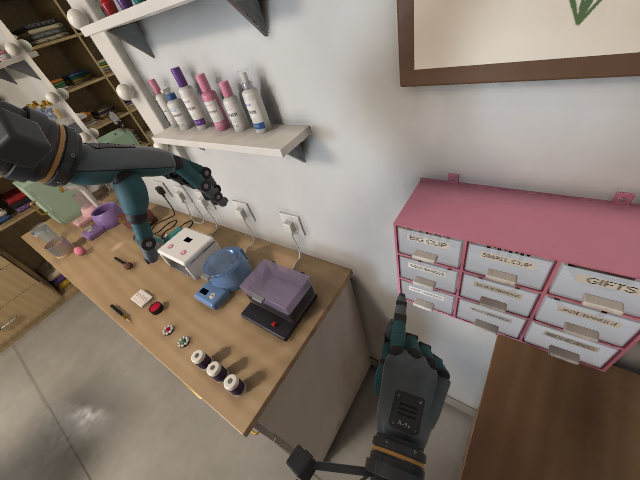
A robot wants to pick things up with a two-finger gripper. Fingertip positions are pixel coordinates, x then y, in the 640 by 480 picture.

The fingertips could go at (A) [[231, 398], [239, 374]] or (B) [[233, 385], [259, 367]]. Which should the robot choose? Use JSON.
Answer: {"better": "A", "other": "finger_hits_object"}

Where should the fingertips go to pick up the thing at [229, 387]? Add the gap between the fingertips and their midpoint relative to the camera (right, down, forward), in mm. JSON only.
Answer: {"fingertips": [[227, 396], [243, 376]], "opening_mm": 56, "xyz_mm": [-213, 370, 727]}

